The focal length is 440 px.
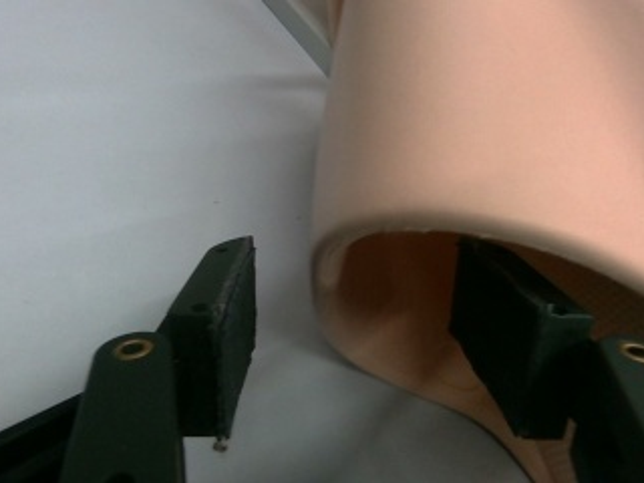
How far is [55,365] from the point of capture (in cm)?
10.1

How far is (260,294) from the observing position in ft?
0.431

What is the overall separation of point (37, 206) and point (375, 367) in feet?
0.353

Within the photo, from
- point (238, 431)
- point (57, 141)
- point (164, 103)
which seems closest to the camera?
point (238, 431)

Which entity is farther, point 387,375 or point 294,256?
point 294,256

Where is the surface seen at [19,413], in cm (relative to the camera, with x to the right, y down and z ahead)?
(-6.5, 3.7, 9.3)

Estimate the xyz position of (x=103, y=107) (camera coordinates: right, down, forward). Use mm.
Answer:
(-81, -49, 160)

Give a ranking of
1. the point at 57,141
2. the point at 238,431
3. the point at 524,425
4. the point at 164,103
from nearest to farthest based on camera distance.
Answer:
1. the point at 524,425
2. the point at 238,431
3. the point at 57,141
4. the point at 164,103

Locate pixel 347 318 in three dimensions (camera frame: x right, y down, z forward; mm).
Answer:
(6, 20, 112)

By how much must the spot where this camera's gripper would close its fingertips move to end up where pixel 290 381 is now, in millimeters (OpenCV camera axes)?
(-17, 30, 4)

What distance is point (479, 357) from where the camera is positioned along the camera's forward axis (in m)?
0.086

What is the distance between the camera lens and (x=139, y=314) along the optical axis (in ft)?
0.378

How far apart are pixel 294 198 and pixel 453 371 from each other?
8.1 centimetres

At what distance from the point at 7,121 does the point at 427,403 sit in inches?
6.30

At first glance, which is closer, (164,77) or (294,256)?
(294,256)

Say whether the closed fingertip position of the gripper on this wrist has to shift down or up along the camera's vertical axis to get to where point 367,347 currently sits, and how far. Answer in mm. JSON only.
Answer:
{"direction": "down", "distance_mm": 21}

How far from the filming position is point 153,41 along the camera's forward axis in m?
0.196

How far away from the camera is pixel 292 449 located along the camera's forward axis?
0.351 ft

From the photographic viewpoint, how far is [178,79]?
0.604 feet

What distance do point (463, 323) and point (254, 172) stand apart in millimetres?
100

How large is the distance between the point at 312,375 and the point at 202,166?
0.276ft

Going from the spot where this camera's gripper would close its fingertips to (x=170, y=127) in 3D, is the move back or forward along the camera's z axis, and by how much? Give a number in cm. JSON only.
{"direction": "forward", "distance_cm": 5.0}

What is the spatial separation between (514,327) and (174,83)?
16.4cm

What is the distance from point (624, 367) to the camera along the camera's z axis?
0.060 metres

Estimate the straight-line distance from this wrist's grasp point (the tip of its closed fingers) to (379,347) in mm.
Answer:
25

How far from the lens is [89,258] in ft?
0.396

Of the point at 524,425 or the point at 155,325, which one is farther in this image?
the point at 155,325
